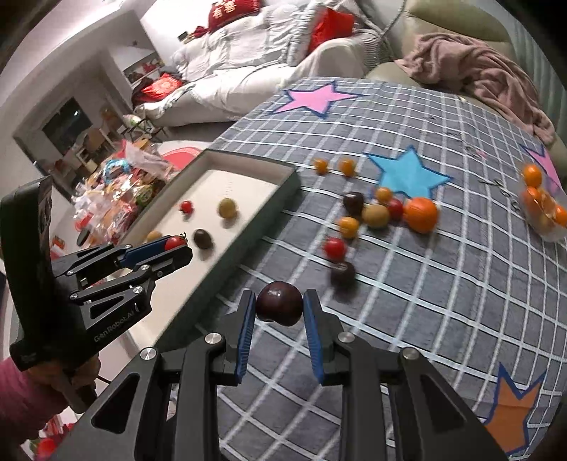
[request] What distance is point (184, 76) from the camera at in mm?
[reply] I'd estimate 1886 millimeters.
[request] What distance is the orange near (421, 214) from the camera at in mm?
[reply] I'd estimate 182 millimeters.
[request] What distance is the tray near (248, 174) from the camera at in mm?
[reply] I'd estimate 326 millimeters.
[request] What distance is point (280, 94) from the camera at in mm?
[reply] I'd estimate 495 millimeters.
